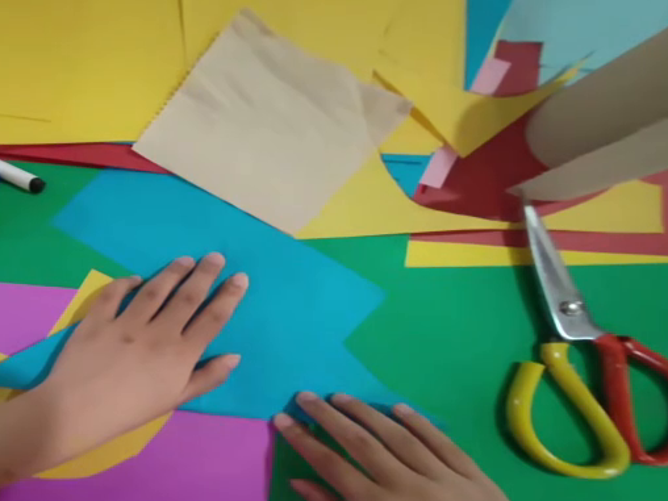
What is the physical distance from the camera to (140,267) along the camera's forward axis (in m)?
0.240

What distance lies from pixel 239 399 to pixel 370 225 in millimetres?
168

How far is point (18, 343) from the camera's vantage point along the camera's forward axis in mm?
194

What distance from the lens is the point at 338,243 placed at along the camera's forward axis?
11.69 inches

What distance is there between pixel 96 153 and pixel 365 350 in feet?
0.777

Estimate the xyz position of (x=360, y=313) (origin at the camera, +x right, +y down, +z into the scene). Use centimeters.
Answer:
(1.6, 5.3, 29.0)

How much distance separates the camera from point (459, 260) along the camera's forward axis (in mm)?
328

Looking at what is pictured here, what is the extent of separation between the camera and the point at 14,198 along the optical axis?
22.5 cm

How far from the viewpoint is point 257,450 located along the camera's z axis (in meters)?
0.234

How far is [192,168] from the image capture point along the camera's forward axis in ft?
0.872

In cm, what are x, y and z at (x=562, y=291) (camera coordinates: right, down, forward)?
(12.8, 4.0, 33.7)

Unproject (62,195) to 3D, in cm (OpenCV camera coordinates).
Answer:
(-16.4, -5.4, 23.7)

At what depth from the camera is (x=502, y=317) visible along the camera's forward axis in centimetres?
33.1

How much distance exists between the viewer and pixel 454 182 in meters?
0.337
